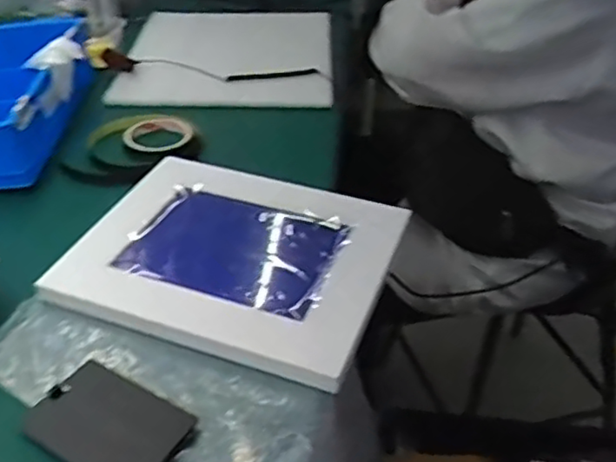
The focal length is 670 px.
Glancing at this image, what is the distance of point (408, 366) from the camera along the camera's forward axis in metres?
1.341

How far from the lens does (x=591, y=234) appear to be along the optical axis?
3.183 ft

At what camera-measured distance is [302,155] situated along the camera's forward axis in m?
0.867

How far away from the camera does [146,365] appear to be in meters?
0.577

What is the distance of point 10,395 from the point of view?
0.539 metres

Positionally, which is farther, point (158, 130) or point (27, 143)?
point (158, 130)

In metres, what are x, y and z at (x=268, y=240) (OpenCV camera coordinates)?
(-0.041, 0.009, 0.681)

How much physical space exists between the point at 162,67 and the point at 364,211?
17.30 inches

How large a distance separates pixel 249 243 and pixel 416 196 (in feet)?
1.241

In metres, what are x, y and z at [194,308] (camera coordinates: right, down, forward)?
(-0.104, 0.071, 0.613)

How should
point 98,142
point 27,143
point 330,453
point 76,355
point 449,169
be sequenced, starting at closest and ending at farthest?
point 330,453 < point 76,355 < point 27,143 < point 98,142 < point 449,169

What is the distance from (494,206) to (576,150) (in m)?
0.140

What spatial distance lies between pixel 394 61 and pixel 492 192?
0.730ft

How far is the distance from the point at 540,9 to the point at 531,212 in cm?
26.7

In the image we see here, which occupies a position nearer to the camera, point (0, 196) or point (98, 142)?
point (0, 196)

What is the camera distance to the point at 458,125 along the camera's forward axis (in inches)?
36.53

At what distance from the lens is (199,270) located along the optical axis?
675 mm

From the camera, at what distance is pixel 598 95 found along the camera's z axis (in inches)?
33.91

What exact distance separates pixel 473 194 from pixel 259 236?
38.2 centimetres

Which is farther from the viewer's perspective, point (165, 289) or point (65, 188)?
point (65, 188)

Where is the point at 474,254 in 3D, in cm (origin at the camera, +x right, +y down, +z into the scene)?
(23.9, 3.3, 98.0)

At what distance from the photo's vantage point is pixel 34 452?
0.492 meters

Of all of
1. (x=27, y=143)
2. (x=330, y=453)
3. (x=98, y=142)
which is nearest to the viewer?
(x=330, y=453)
